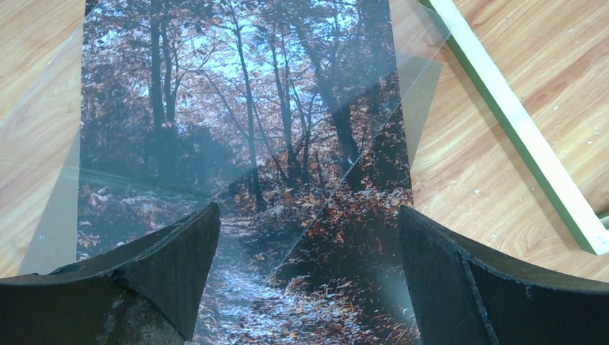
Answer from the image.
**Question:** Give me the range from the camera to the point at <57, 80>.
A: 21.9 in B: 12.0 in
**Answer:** B

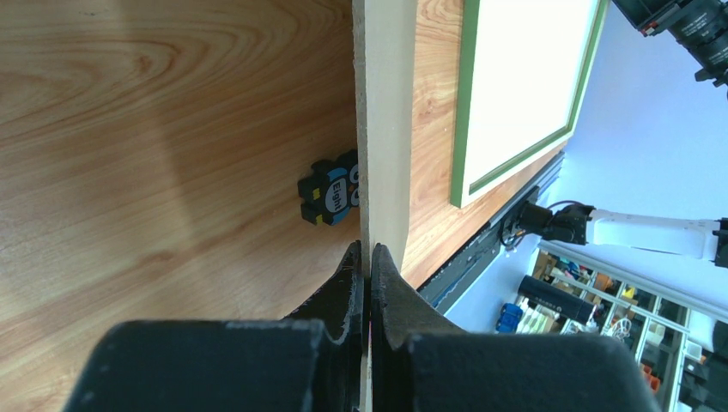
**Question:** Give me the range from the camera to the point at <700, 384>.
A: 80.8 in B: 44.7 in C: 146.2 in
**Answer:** C

